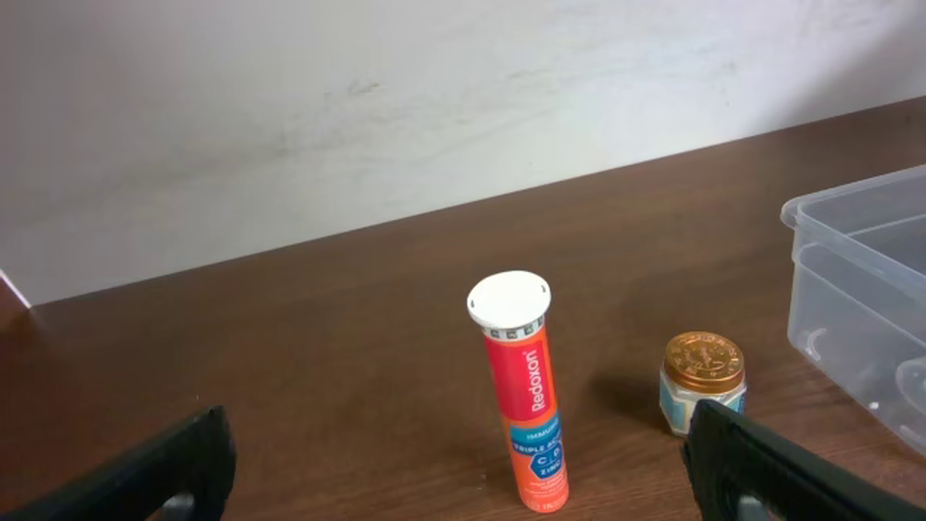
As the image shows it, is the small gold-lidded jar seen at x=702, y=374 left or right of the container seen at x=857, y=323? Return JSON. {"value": "left"}
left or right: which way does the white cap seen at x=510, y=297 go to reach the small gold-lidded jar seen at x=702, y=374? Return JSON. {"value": "right"}
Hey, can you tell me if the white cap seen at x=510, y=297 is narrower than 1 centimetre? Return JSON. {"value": false}
